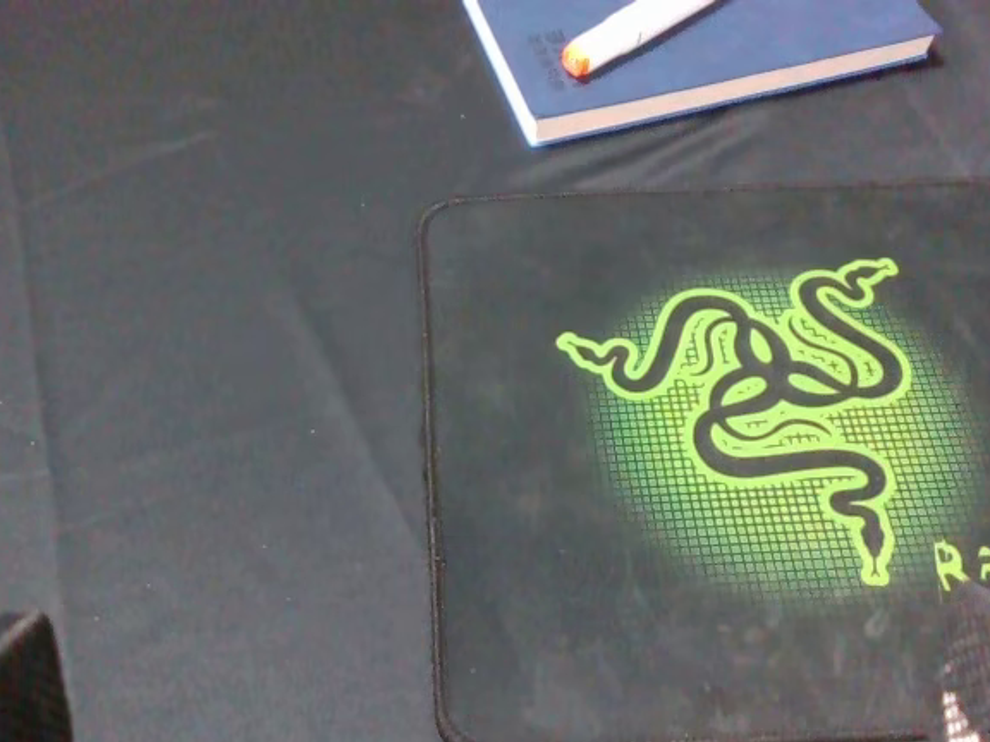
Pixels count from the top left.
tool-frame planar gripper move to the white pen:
right 6.0 centimeters, up 4.2 centimeters
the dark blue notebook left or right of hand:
right
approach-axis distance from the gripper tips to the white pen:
40.3 centimeters
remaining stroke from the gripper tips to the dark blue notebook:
42.4 centimeters
